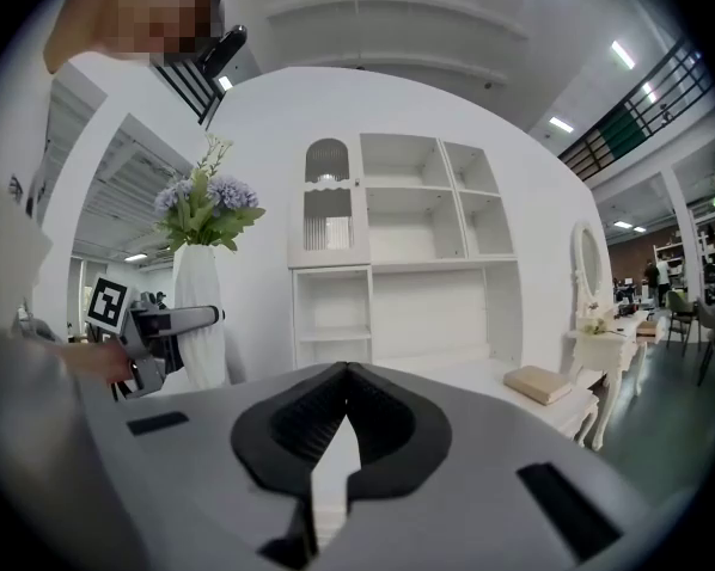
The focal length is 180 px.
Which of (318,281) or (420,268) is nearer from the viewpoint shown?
(420,268)

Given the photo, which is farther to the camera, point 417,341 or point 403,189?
point 417,341

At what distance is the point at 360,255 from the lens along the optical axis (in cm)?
60.6

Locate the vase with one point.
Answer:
(202, 278)

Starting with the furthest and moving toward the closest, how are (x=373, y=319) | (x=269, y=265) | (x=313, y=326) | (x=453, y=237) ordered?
1. (x=269, y=265)
2. (x=313, y=326)
3. (x=453, y=237)
4. (x=373, y=319)

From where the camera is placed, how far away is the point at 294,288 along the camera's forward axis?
0.60m

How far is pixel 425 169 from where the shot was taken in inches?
33.29

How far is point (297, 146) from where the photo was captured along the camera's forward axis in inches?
24.75

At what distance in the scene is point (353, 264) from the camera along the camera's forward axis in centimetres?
60.8

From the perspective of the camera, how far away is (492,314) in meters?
0.84

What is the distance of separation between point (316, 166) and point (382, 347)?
0.85 meters

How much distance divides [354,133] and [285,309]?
2.983 ft

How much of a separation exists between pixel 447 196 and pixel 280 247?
2.841ft

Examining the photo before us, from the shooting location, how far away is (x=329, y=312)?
33.29 inches

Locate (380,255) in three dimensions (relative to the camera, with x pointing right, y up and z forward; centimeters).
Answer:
(11.4, 14.8, 86.6)

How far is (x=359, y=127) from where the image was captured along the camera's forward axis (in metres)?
0.97

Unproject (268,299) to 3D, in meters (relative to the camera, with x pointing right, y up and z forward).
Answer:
(-0.475, -0.075, 0.902)

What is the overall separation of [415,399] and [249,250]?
43.36 inches
